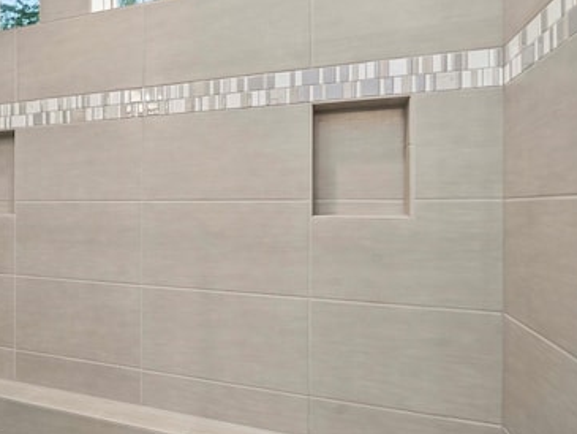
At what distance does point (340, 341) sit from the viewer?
4.21ft

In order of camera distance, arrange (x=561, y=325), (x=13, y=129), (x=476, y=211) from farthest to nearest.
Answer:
(x=13, y=129) → (x=476, y=211) → (x=561, y=325)

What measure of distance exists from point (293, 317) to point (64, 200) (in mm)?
1017

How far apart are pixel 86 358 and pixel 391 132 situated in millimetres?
1421

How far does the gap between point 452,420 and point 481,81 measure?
994 millimetres

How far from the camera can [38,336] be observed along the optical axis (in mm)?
1451

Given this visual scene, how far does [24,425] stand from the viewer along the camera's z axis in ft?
4.44

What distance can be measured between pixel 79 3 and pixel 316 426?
1818 mm

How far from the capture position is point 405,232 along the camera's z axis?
124 centimetres

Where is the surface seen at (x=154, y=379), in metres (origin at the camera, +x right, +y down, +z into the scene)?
(-0.52, 0.61, 1.38)

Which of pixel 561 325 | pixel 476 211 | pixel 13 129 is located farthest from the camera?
pixel 13 129

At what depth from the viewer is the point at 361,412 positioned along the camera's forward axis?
50.9 inches

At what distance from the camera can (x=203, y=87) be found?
4.31 ft

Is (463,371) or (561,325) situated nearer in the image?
(561,325)

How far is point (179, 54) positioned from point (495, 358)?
4.61 ft

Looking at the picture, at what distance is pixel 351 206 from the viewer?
51.8 inches

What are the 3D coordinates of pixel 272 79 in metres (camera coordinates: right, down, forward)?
(-0.07, -0.47, 1.28)

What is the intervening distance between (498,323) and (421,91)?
708 mm

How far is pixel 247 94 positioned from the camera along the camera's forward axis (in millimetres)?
1291

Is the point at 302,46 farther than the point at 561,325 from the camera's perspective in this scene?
Yes

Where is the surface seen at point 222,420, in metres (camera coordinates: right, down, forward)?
(-0.25, 0.71, 1.35)

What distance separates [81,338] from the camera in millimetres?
1422

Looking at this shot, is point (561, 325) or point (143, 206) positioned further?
point (143, 206)
